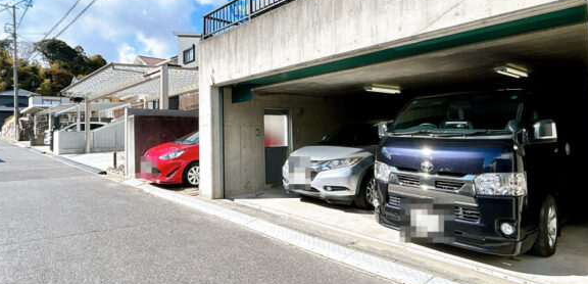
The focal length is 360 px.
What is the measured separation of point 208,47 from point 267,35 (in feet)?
5.81

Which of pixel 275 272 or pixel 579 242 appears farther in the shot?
pixel 579 242

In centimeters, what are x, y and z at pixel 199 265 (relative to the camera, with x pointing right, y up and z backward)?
(-96, -123, -369)

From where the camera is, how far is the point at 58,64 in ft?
168

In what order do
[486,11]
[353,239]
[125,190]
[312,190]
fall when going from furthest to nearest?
[125,190]
[312,190]
[353,239]
[486,11]

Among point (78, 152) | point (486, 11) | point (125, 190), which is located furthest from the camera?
point (78, 152)

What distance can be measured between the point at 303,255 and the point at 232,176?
342 cm

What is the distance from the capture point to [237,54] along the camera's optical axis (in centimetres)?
626

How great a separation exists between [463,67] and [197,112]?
7.77m

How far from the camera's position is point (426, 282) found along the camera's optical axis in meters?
3.37

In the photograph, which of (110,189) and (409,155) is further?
(110,189)

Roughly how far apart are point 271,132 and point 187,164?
6.75 feet

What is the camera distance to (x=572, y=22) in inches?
130

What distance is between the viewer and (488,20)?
327 centimetres

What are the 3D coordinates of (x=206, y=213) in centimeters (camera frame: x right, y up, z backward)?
(-146, -116, -599)

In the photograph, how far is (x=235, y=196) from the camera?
7152 mm

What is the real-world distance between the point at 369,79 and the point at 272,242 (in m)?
3.44

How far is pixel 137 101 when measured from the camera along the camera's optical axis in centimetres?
1790

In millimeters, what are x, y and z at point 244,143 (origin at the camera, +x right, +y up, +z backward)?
(-1028, -19, -7346)

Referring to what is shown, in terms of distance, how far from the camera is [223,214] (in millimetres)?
5837

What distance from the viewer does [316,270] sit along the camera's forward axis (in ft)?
12.1

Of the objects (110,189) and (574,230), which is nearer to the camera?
(574,230)

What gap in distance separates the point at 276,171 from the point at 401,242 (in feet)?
14.1
